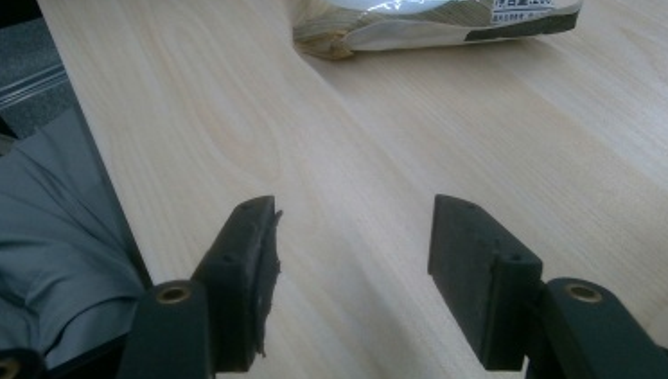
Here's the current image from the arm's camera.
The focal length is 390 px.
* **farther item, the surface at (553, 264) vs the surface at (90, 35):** The surface at (90, 35)
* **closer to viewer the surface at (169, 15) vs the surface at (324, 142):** The surface at (324, 142)
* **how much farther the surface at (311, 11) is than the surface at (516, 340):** 5.0 in
